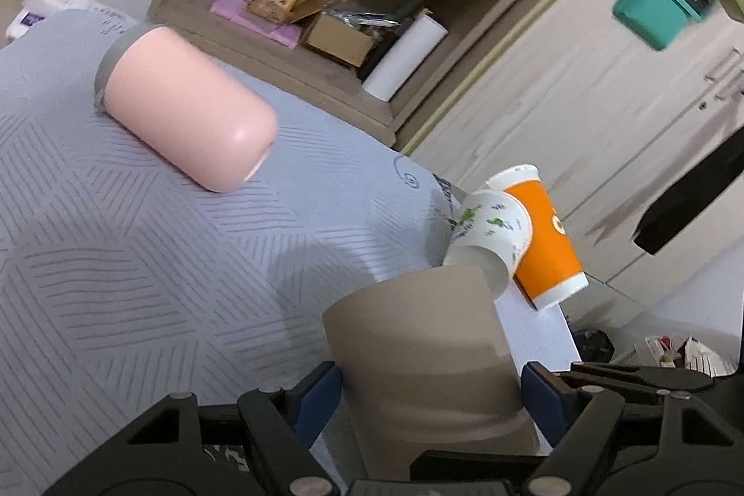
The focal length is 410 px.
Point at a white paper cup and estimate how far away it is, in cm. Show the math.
Pixel: (490, 239)
Endpoints: (457, 222), (521, 256)
Apparent span = √((521 - 457)² + (256 - 222)²) = 72 px
Actual span ≈ 5.8 cm
Depth = focal length × actual span / apparent span = 410 × 5.8 / 72 = 33.0 cm
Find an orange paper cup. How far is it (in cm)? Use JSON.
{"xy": [551, 274], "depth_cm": 37.9}
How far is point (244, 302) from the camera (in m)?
0.189
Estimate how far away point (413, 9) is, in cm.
72.3
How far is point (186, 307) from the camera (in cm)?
16.3
